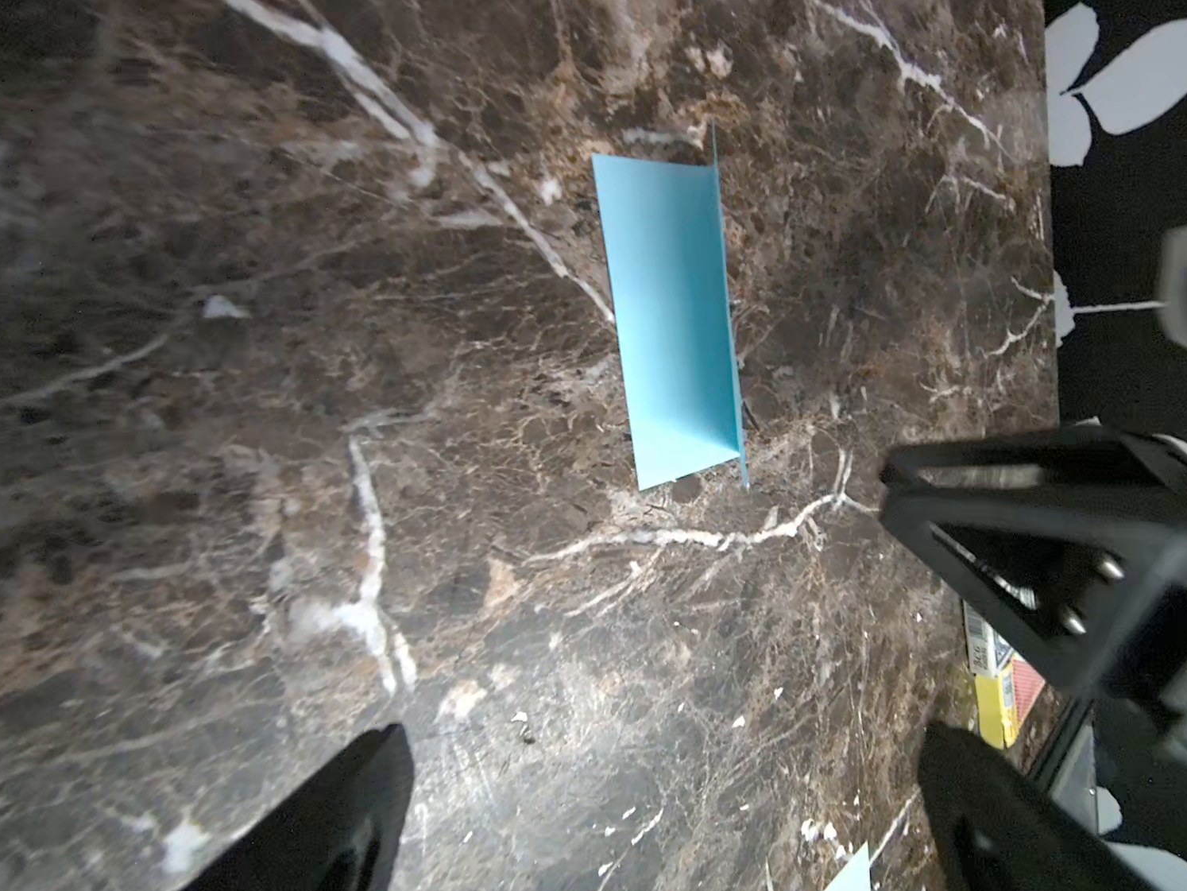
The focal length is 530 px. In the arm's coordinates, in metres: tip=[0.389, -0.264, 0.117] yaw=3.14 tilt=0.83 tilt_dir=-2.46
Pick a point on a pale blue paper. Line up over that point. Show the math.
Pale blue paper: at (658, 199)
Going straight down, the gripper lands at: (472, 623)
Offset right in the picture ~ 0.072 m
Offset up in the picture ~ 0.146 m
Picture right, in the arm's axes = (cos(yaw), sin(yaw)) = (cos(3.14), sin(3.14)) = (-1.000, 0.002)
Picture up, in the arm's axes = (-sin(yaw), cos(yaw)) = (-0.002, -1.000)
Move = offset right * picture right + offset up * picture up = 0.072 * (-1.000, 0.002) + 0.146 * (-0.002, -1.000) = (-0.072, -0.146) m
Target = tip + move = (0.389, -0.264) + (-0.072, -0.146) = (0.317, -0.410) m
Length of the move = sqrt((-0.072)**2 + (-0.146)**2) = 0.163 m
Already lined up (within 0.02 m)? 0.163 >= 0.02, so no
